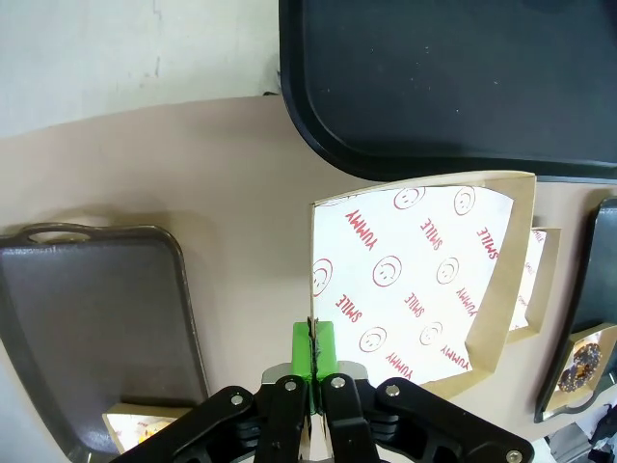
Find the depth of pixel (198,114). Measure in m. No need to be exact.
0.29m
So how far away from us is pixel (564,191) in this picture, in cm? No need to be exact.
34cm
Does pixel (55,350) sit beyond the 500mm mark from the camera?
no
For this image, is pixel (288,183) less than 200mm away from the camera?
no
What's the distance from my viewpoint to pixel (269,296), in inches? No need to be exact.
13in
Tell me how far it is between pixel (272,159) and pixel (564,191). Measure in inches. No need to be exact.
14in
